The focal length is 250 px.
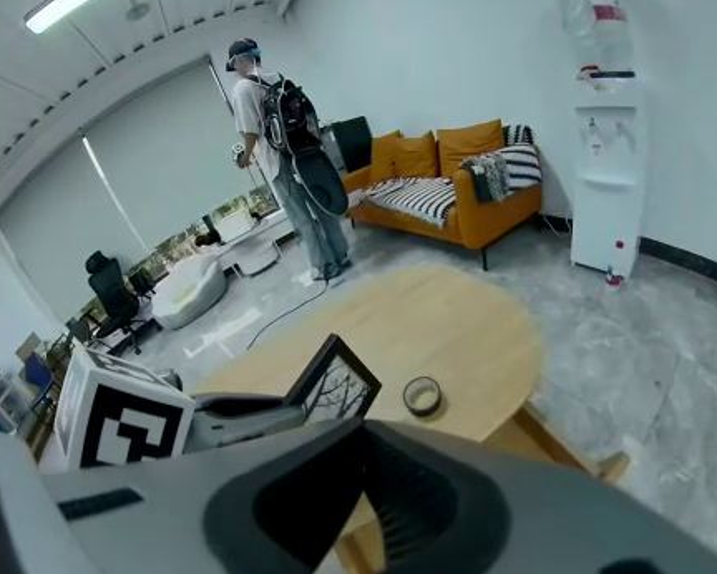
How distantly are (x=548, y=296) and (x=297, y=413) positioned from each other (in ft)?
3.63

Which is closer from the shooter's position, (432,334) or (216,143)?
(432,334)

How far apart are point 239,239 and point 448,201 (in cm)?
180.7

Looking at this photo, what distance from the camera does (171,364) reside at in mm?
1677

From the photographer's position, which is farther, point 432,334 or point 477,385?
point 432,334

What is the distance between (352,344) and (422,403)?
19.7 cm

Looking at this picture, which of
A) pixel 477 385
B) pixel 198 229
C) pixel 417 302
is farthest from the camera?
pixel 198 229

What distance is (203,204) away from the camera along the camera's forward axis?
2653mm

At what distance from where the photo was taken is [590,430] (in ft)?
1.54

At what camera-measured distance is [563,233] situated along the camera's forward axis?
3.971 feet

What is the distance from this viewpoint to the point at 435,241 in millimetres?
1671

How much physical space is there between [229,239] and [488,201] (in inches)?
87.16

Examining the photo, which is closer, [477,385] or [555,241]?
[477,385]

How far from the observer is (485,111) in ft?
4.10

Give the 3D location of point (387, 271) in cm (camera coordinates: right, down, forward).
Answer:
(18.3, -10.1, 158.7)

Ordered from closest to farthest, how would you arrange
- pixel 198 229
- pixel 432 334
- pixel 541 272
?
pixel 432 334
pixel 541 272
pixel 198 229

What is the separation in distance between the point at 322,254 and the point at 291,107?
3.058ft

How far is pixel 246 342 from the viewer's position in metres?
1.51

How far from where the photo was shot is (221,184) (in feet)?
8.76

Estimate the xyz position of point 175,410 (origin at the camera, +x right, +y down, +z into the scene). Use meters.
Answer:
(-0.109, 0.071, 0.120)

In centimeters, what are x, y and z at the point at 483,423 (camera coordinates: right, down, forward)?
(15.7, 17.2, 26.9)

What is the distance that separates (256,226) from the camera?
91.06 inches

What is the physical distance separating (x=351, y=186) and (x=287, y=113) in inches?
42.69
